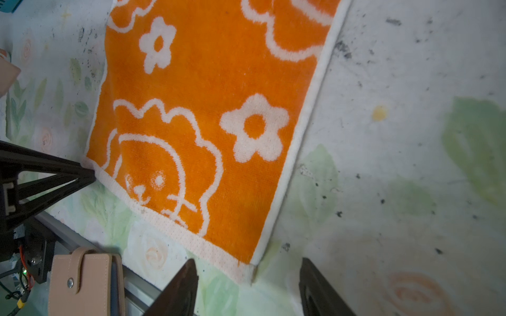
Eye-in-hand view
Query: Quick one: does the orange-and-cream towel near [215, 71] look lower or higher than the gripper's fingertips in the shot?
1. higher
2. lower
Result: 1.
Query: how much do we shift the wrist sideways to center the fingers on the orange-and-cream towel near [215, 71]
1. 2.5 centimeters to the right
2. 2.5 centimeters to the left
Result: 2.
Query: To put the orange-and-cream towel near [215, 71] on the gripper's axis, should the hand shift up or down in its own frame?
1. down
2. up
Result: 2.
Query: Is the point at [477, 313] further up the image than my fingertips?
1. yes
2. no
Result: 2.
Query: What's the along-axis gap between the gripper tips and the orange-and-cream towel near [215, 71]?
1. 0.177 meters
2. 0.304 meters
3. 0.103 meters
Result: 3.
